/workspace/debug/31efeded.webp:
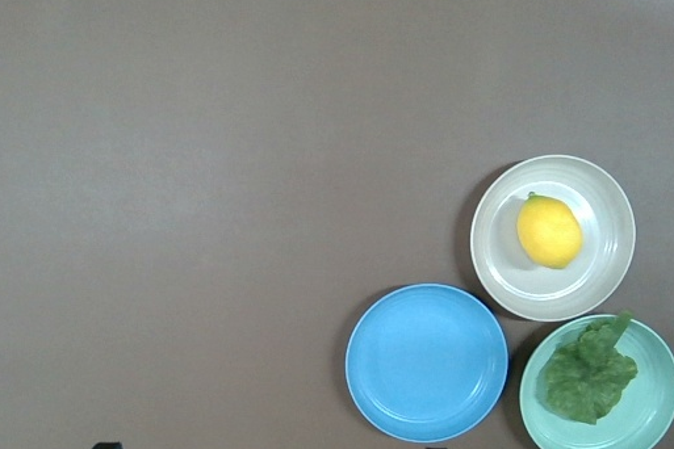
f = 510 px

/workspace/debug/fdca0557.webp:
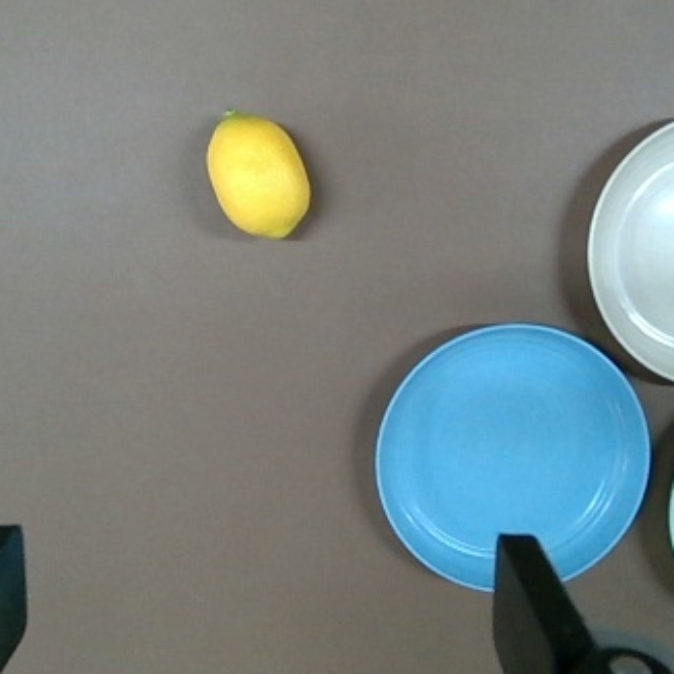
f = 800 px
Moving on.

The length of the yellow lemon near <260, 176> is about 9.0 cm.
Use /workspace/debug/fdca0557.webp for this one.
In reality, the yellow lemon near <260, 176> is 6.1 cm wide.
